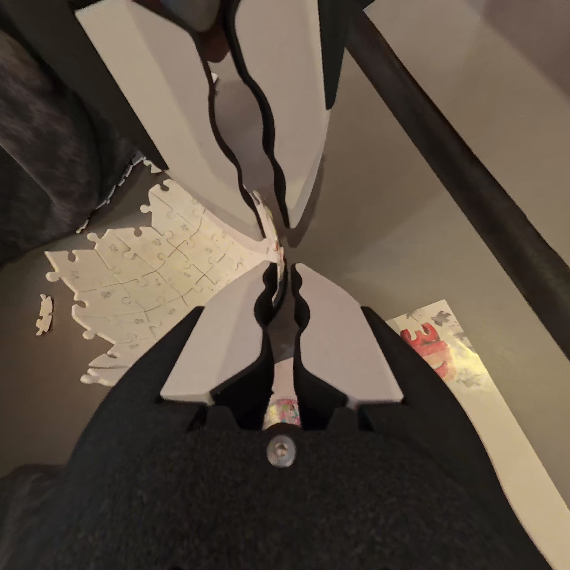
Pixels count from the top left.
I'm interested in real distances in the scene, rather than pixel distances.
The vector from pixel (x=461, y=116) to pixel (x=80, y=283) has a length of 26.3cm.
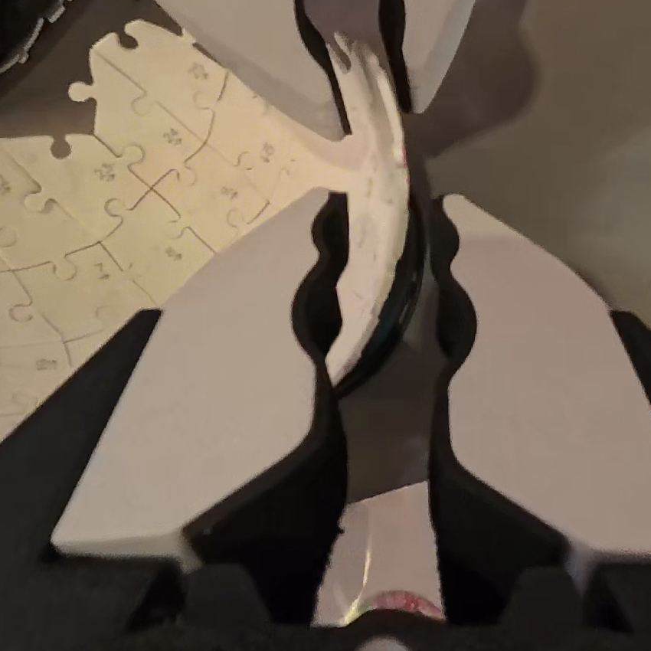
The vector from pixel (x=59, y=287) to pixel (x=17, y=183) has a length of 3.3cm.
